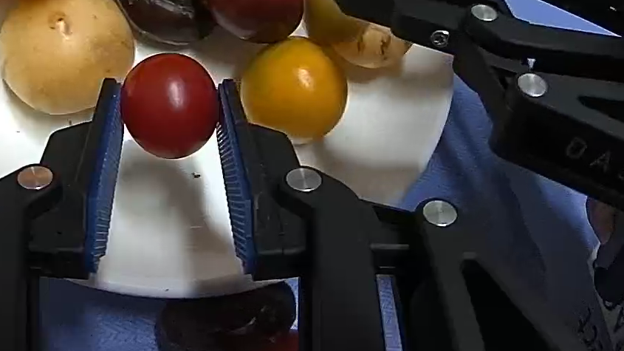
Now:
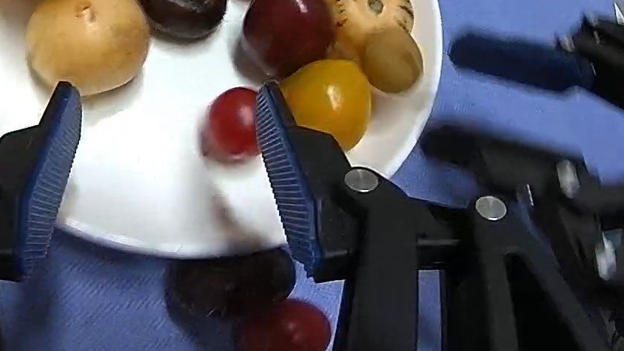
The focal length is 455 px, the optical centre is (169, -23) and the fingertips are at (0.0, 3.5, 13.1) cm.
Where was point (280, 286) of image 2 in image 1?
[279, 322]
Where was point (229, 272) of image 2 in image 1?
[220, 311]
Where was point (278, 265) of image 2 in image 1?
[278, 301]
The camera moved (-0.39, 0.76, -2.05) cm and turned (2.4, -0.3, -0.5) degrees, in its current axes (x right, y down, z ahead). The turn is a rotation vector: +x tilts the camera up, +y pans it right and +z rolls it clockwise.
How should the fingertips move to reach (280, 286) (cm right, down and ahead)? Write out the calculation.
Same point in image 1: (279, 322)
Lens distortion: too large to triangulate
Estimated depth ≈ 11.6 cm
Right of the camera ≈ 3.5 cm
Down from the camera ≈ 9.7 cm
From the fingertips = (right, down, depth) − fingertips = (3.5, 9.7, 11.6) − (0.0, 3.5, 13.1) = (3.5, 6.2, -1.5) cm
Between the fingers? no
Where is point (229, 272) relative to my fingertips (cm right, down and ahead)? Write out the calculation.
Same point in image 1: (220, 311)
Lens distortion: too large to triangulate
Estimated depth ≈ 11.8 cm
Right of the camera ≈ 1.8 cm
Down from the camera ≈ 9.1 cm
From the fingertips = (right, down, depth) − fingertips = (1.8, 9.1, 11.8) − (0.0, 3.5, 13.1) = (1.8, 5.6, -1.3) cm
Between the fingers? no
